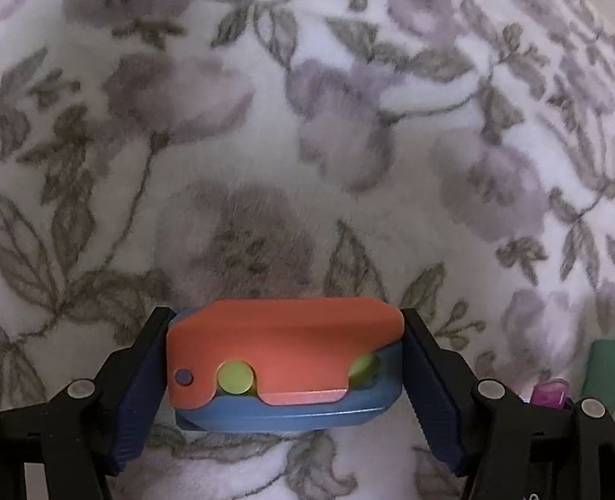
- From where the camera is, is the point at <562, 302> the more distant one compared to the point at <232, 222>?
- yep
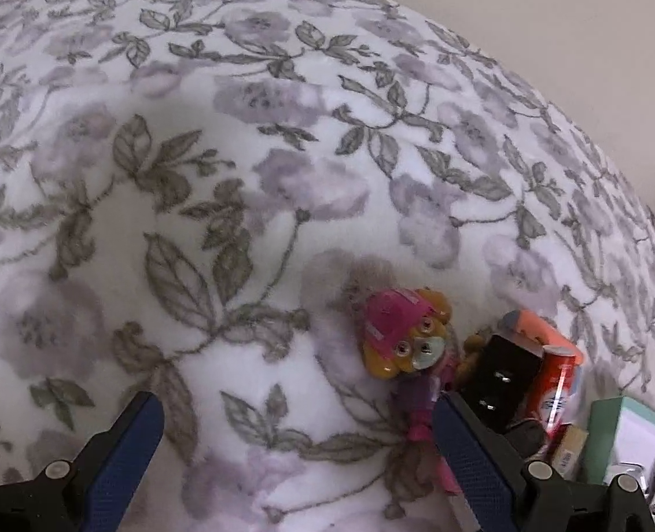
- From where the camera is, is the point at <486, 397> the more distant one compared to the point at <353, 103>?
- nope
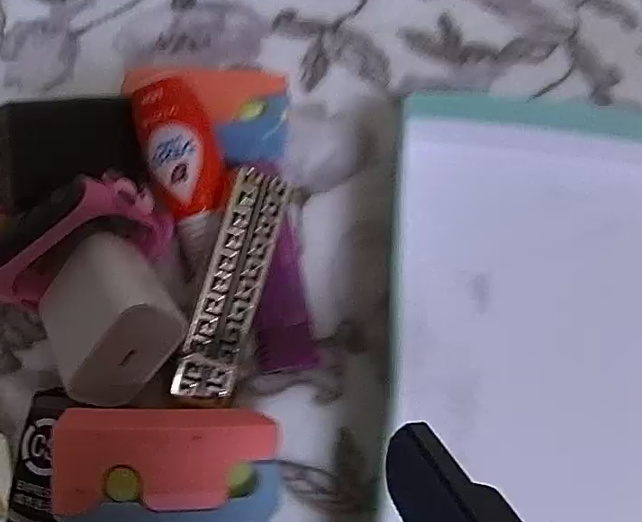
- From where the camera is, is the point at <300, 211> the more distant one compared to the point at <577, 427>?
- yep
